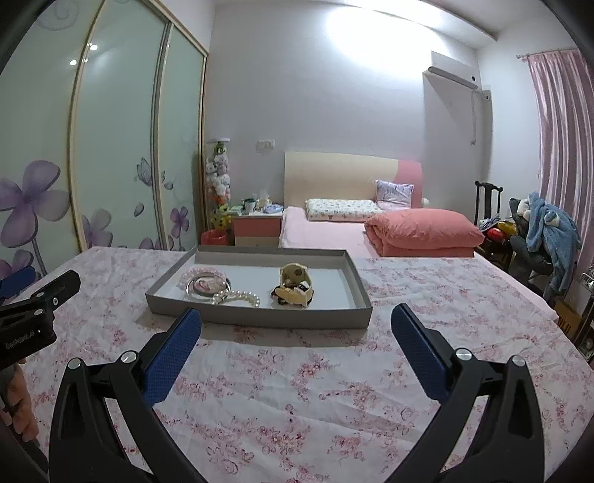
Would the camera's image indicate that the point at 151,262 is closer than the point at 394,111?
Yes

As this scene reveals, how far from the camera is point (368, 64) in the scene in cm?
183.5

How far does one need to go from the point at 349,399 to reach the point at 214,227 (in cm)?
229.4

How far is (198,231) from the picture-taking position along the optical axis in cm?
222.1

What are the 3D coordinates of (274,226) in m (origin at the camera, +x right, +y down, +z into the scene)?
(-0.201, -0.130, 2.039)

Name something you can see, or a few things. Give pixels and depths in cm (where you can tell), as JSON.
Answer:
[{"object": "pink bead bracelet", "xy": [197, 273]}, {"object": "cream watch", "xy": [295, 282]}, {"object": "grey tray", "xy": [260, 318], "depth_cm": 27.9}, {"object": "white pearl bracelet", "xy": [238, 296]}]

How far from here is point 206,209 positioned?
2.273 metres

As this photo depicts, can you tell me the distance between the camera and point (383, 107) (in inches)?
78.71

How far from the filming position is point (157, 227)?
1497 mm

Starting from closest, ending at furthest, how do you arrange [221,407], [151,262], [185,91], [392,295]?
[221,407] → [392,295] → [151,262] → [185,91]

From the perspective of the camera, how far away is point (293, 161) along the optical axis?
2145 mm

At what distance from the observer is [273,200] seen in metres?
2.315

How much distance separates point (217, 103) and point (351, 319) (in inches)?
97.06

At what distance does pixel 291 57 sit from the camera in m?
1.823

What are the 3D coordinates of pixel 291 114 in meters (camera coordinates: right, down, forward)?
(-0.048, -1.264, 2.043)

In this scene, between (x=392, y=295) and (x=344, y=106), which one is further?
(x=344, y=106)

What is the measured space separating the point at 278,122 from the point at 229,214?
103.6 centimetres

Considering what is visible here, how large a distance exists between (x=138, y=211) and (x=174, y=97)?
3.299ft
